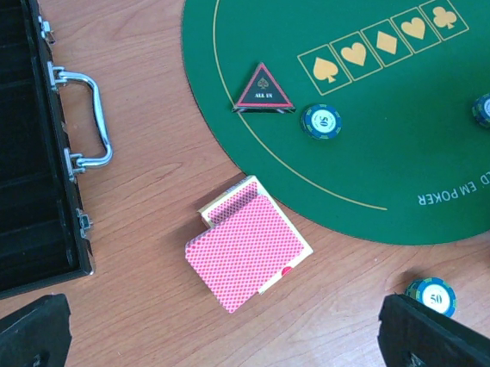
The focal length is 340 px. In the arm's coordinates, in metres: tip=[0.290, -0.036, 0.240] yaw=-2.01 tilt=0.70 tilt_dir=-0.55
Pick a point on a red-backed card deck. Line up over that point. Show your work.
Red-backed card deck: pixel (247, 249)
Spot straight below the gripper: (202, 293)
Offset right in the picture: about 0.039 m
Offset up in the picture: about 0.038 m
Picture right, in the arm's axes = (cos(yaw), sin(yaw)) = (cos(-2.01), sin(-2.01)) = (-0.425, -0.905)
Picture up, in the arm's axes = (-sin(yaw), cos(yaw)) = (0.905, -0.425)
Move = offset right * picture right + offset up * picture up = 0.039 * (-0.425, -0.905) + 0.038 * (0.905, -0.425) = (0.018, -0.051) m
Goal = tip + move = (0.290, -0.036) + (0.018, -0.051) = (0.308, -0.087) m
Distance to move = sqrt(0.018^2 + (-0.051)^2) = 0.054 m
Lined up already (within 0.02 m)? 0.054 >= 0.02, so no
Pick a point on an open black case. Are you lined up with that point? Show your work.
Open black case: pixel (2, 141)
Spot straight below the gripper: (202, 293)
Offset right in the picture: about -0.195 m
Offset up in the picture: about 0.139 m
Picture right, in the arm's axes = (cos(yaw), sin(yaw)) = (cos(-2.01), sin(-2.01)) = (-0.425, -0.905)
Picture up, in the arm's axes = (-sin(yaw), cos(yaw)) = (0.905, -0.425)
Move = offset right * picture right + offset up * picture up = -0.195 * (-0.425, -0.905) + 0.139 * (0.905, -0.425) = (0.209, 0.117) m
Goal = tip + move = (0.290, -0.036) + (0.209, 0.117) = (0.499, 0.081) m
Distance to move = sqrt(0.209^2 + 0.117^2) = 0.240 m
Lined up (within 0.02 m)? 0.240 >= 0.02, so no
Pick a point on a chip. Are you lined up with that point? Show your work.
Chip: pixel (321, 121)
Spot straight below the gripper: (202, 293)
Offset right in the picture: about 0.124 m
Offset up in the picture: about 0.174 m
Picture right, in the arm's axes = (cos(yaw), sin(yaw)) = (cos(-2.01), sin(-2.01)) = (-0.425, -0.905)
Picture up, in the arm's axes = (-sin(yaw), cos(yaw)) = (0.905, -0.425)
Move = offset right * picture right + offset up * picture up = 0.124 * (-0.425, -0.905) + 0.174 * (0.905, -0.425) = (0.105, -0.186) m
Goal = tip + move = (0.290, -0.036) + (0.105, -0.186) = (0.395, -0.222) m
Distance to move = sqrt(0.105^2 + (-0.186)^2) = 0.214 m
Lined up (within 0.02 m)? 0.214 >= 0.02, so no
